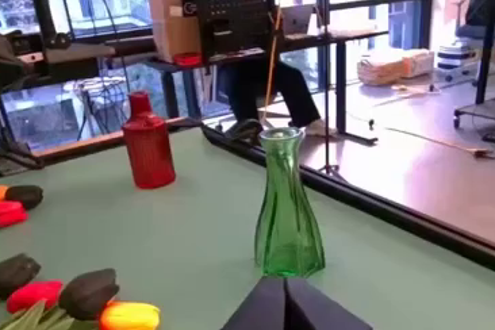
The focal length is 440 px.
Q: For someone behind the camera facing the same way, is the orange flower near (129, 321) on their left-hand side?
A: yes
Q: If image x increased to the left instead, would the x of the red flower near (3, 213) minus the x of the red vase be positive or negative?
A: positive
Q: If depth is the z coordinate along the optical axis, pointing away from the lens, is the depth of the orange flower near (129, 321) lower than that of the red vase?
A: yes
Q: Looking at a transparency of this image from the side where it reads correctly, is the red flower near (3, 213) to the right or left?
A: left
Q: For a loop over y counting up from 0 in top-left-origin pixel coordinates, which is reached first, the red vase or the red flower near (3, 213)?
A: the red vase
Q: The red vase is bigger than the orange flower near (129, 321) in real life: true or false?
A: true
